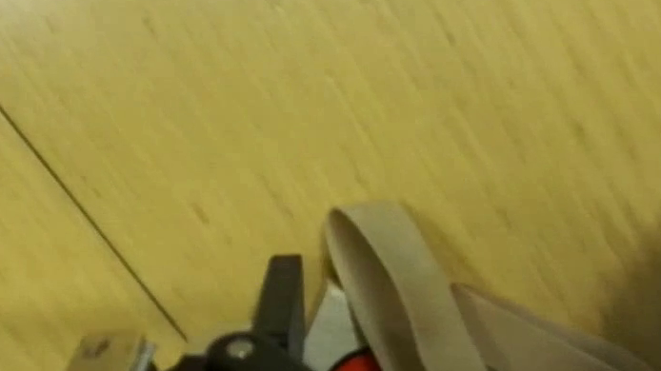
how far away is the worktop seen at (427, 55) from the camera in this shot
(in cm) Format: JSON
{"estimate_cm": 16.2}
Given pixel (297, 331) and pixel (513, 214), return the one farther from the camera. Format: JSON
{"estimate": "pixel (513, 214)"}
does pixel (51, 128) sit further than 10cm away from the lens
Format: JSON
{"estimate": true}
What's the range from the camera to pixel (470, 82), in cm? Format: JSON
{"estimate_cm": 16.4}
Estimate, in the real 3D scene, the distance from pixel (508, 286) to the worktop seen at (427, 55). (in cm) Format: JSON
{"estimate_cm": 6.0}
What distance separates pixel (574, 310) from the camera, in cm? Format: JSON
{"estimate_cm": 17.3}
